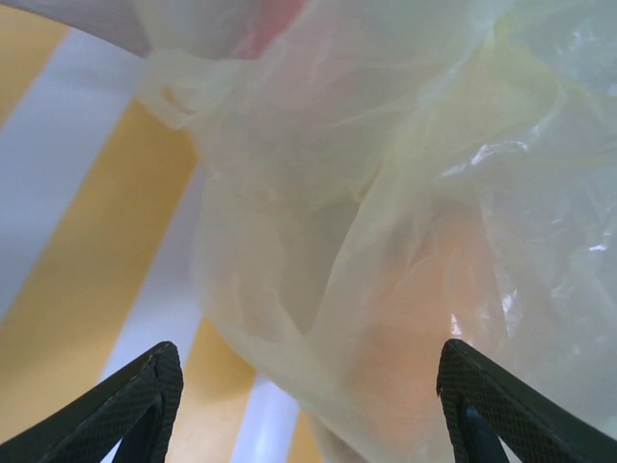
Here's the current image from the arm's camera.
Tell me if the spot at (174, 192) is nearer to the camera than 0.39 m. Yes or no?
Yes
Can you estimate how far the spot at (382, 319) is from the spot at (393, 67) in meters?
0.141 m
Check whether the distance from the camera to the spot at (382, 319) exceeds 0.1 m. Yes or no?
Yes
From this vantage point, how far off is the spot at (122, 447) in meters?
0.080 m
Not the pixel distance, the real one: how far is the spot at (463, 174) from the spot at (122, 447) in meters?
0.209 m
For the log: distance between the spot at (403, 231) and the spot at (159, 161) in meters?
0.125 m
